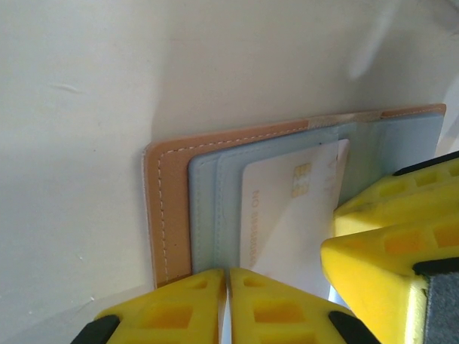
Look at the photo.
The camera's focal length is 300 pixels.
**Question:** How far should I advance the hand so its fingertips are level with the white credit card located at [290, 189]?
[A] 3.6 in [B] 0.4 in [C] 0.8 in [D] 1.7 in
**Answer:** C

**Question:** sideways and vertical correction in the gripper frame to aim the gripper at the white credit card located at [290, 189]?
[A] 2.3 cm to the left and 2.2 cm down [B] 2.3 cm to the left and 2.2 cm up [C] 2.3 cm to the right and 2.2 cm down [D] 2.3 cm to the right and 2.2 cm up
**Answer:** D

